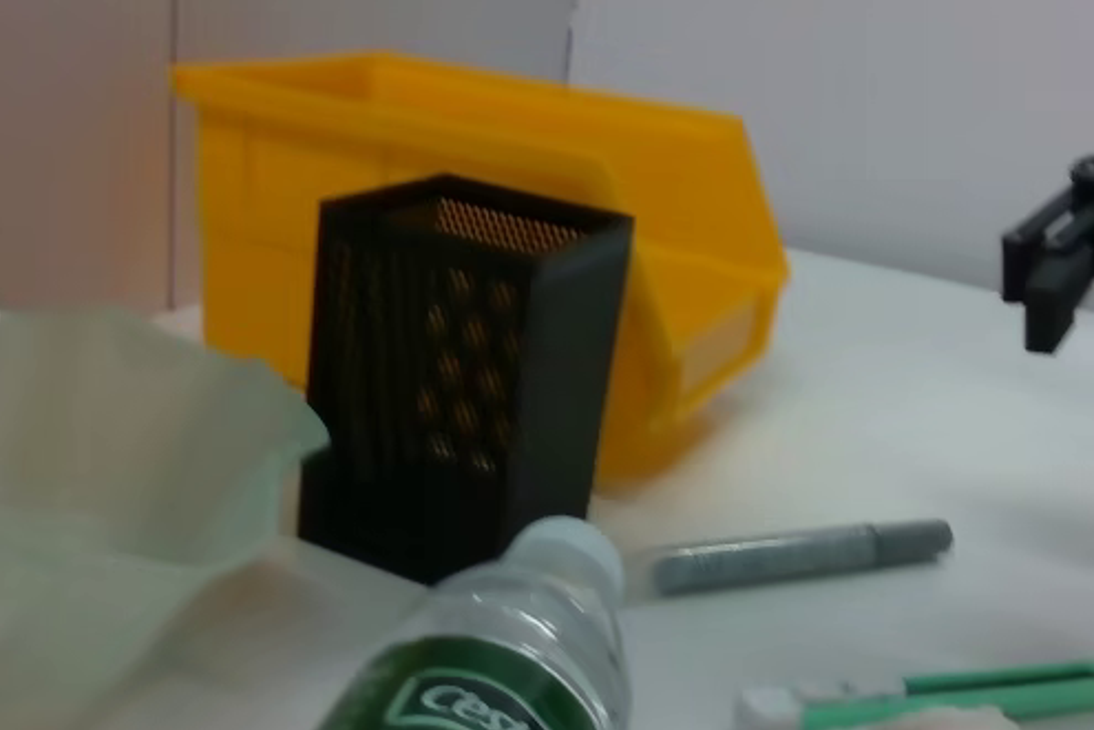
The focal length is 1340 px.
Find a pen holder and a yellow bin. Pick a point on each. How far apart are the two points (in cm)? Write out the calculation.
Pen holder: at (469, 297), depth ≈ 37.3 cm
Yellow bin: at (297, 136), depth ≈ 50.9 cm
Gap across the image ≈ 10.2 cm
Depth gap = 50.9 - 37.3 = 13.6 cm
Straight-line distance = sqrt(gap across the image^2 + depth gap^2) = sqrt(10.2^2 + 13.6^2) = 17.0 cm
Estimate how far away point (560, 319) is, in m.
0.39
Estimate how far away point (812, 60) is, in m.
0.89
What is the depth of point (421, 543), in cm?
40.7
